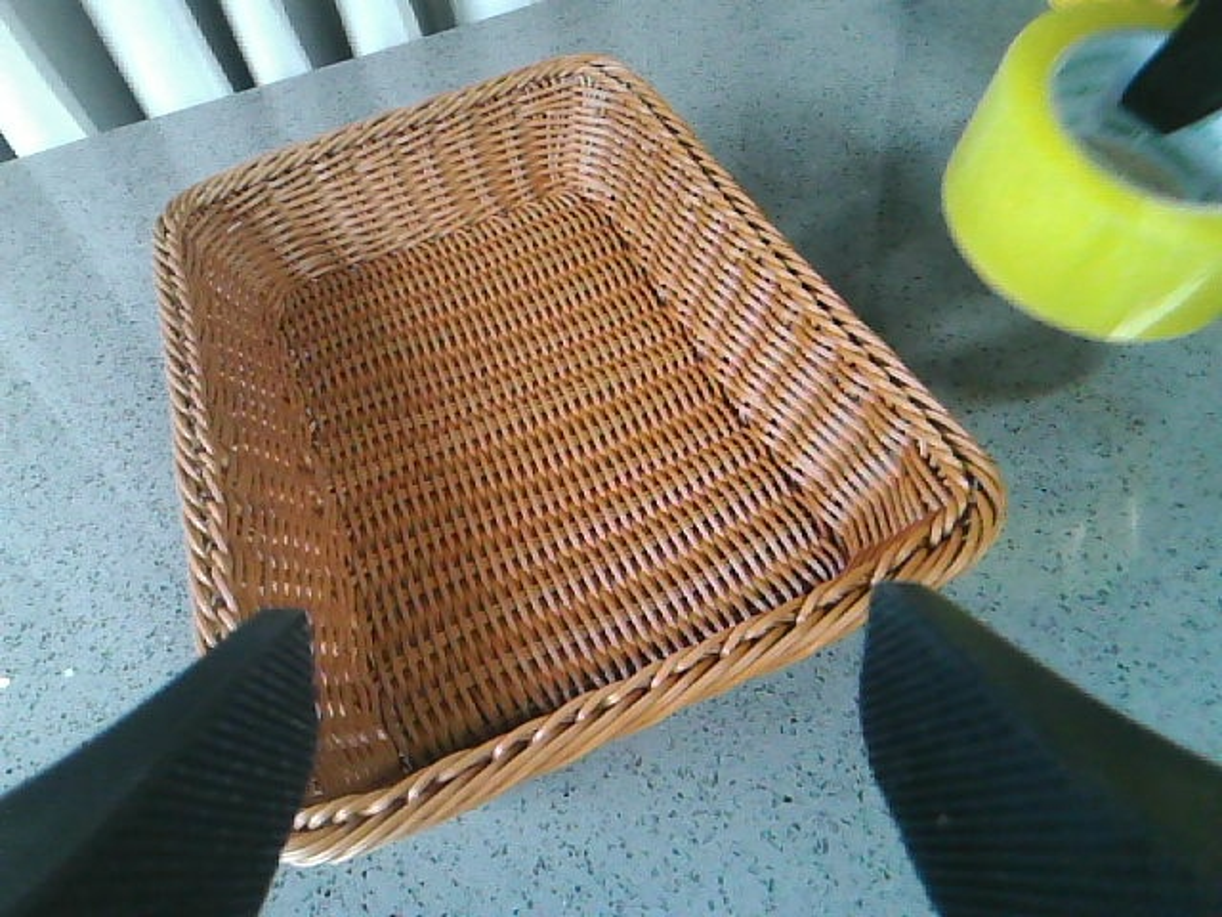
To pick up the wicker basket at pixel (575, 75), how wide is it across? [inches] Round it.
approximately 9 inches
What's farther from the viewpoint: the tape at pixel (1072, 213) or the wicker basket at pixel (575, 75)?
the wicker basket
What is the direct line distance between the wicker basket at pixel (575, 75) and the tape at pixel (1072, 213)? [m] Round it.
approximately 0.29 meters
